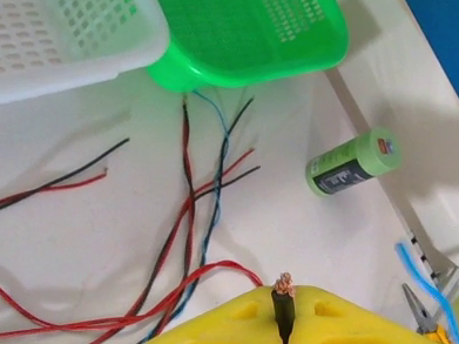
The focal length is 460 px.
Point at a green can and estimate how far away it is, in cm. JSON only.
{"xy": [371, 154], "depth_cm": 49.3}
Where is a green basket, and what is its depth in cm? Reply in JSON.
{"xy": [257, 18], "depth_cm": 60.5}
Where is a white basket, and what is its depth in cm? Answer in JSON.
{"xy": [29, 0], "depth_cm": 41.2}
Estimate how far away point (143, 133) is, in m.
0.442
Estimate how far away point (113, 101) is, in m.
0.433
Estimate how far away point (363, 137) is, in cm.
50.5
